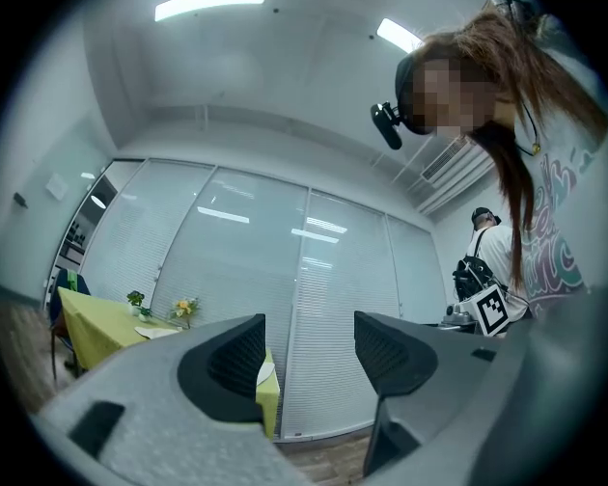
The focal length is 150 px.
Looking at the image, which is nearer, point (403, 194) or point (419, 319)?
point (419, 319)

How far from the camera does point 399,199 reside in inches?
83.97

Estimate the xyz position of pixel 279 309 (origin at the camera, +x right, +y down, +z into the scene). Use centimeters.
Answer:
(-18.2, 48.4, 101.0)

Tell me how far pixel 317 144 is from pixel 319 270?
208.2 centimetres

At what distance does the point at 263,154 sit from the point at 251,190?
656mm

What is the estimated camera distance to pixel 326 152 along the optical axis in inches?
81.76

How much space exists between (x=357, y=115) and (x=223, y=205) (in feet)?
6.771

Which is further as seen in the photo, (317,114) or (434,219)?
(434,219)

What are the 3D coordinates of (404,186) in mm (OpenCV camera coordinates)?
(1992, -1125, 2428)

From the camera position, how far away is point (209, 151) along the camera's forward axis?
1.469 metres

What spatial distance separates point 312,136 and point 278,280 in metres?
2.229

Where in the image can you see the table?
(91, 328)

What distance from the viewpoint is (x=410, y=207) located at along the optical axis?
2139 millimetres

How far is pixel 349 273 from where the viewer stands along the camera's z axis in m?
1.290

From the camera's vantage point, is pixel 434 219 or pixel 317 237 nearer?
pixel 317 237

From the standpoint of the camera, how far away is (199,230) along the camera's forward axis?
1083mm

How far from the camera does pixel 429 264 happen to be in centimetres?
168.7

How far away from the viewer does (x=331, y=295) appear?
1155 mm
